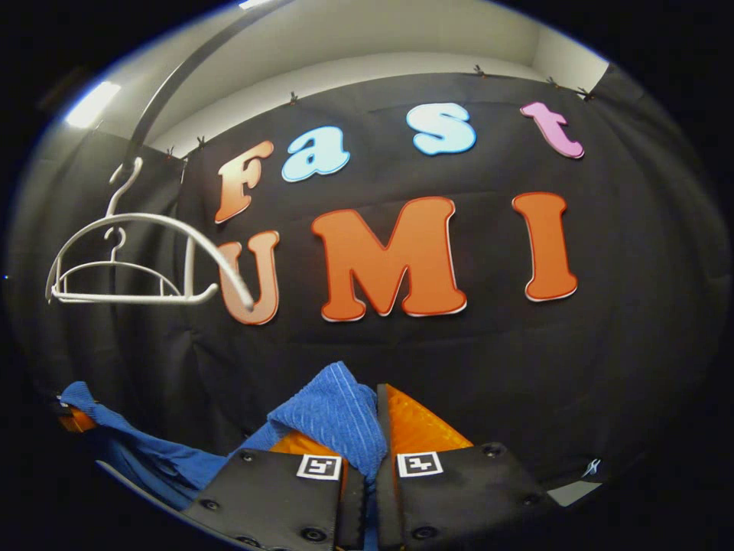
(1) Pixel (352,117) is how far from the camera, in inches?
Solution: About 27.1 in from the camera.
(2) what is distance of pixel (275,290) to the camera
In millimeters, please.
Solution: 737 mm.
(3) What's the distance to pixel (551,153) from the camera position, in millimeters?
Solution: Somewhere near 491 mm.
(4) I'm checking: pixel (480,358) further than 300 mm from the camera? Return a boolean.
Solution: true
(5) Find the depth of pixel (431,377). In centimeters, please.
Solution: The depth is 58.8 cm.
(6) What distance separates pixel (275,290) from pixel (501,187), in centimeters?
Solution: 74.4 cm
